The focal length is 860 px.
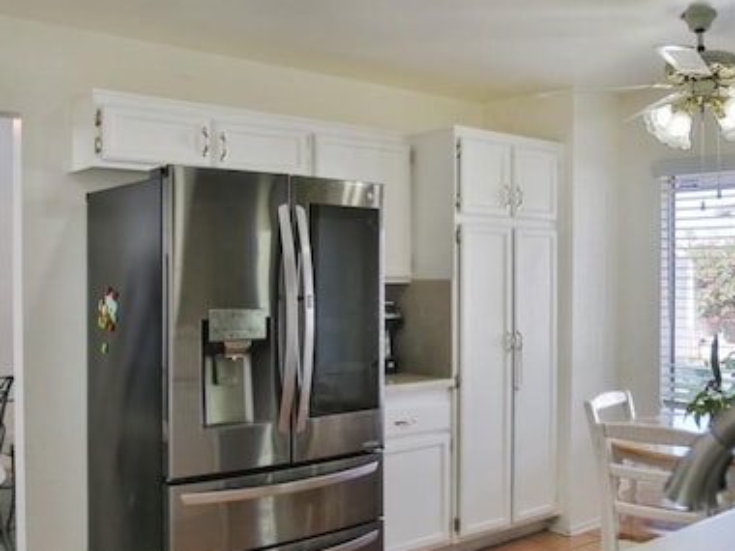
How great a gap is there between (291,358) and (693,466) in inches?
94.2

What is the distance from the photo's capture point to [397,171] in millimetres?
4121

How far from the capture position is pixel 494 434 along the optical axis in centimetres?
417

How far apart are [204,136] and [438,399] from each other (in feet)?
5.09

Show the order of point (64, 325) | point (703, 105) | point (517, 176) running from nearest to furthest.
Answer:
point (703, 105) < point (64, 325) < point (517, 176)

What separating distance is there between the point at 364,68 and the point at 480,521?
2.23m

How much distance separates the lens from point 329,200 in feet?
10.8

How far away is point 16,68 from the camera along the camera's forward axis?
3443 millimetres

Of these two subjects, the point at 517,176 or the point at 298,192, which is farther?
the point at 517,176

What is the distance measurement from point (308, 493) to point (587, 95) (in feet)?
8.42

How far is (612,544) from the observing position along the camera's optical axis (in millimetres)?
2925

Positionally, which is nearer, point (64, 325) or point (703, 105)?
point (703, 105)

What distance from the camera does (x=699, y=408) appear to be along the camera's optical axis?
2969mm

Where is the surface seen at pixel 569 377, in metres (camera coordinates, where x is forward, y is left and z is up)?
(4.46, -1.07, -0.54)

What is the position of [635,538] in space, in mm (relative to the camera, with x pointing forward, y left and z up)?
(2914, -936, -921)

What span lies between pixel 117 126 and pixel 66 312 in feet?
2.52

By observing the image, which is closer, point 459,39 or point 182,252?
point 182,252

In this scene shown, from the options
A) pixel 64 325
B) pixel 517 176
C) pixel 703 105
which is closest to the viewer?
pixel 703 105

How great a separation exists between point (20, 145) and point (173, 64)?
0.72 meters

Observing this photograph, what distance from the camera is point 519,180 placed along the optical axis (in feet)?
14.0

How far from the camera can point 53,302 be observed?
3.51 m

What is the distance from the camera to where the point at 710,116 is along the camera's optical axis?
4.28 meters

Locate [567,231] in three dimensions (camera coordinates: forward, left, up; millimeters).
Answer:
(4472, -1054, 235)
